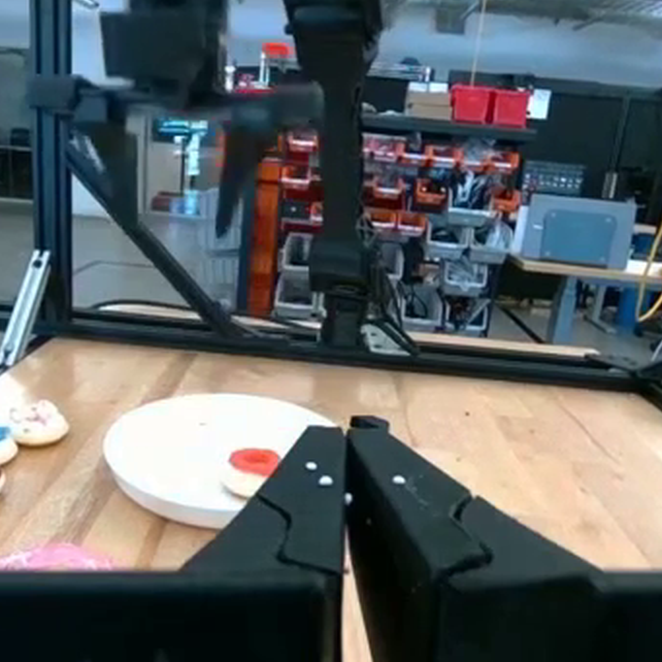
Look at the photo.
### tcp to the pink donut along the approach axis, how far
[inches]
7 inches

### To line the hand up with the pink donut, how far left or right, and how far up or down in inches?
left 5 inches, down 7 inches

